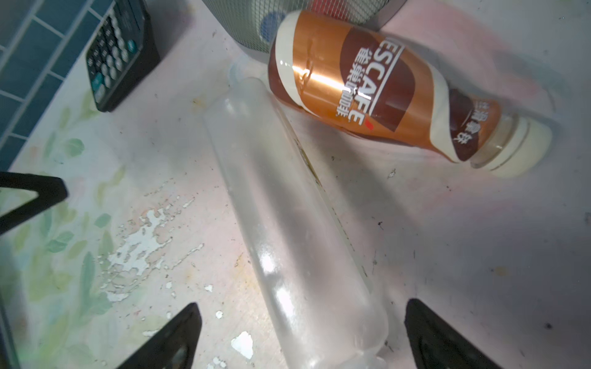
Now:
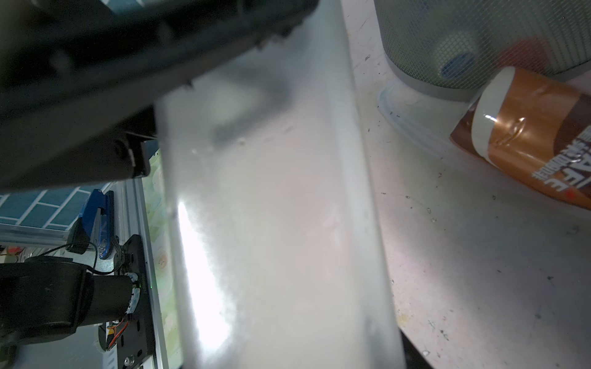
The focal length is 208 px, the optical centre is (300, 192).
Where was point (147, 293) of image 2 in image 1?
out of view
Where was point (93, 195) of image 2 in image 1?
out of view
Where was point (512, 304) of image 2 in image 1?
[356, 257]
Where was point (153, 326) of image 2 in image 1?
out of view
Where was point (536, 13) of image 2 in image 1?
out of view
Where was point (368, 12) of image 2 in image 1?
out of view
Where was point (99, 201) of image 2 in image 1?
out of view
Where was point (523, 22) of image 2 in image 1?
out of view
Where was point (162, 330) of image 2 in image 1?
out of view
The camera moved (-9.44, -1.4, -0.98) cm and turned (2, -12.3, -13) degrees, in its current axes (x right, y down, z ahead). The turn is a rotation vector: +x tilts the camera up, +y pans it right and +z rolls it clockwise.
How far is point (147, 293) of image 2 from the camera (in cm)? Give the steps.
In image 1: out of view, so can't triangulate
Estimated depth ≈ 33.7 cm
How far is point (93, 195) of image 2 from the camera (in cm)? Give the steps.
In image 1: out of view, so can't triangulate
Estimated depth ≈ 45.4 cm
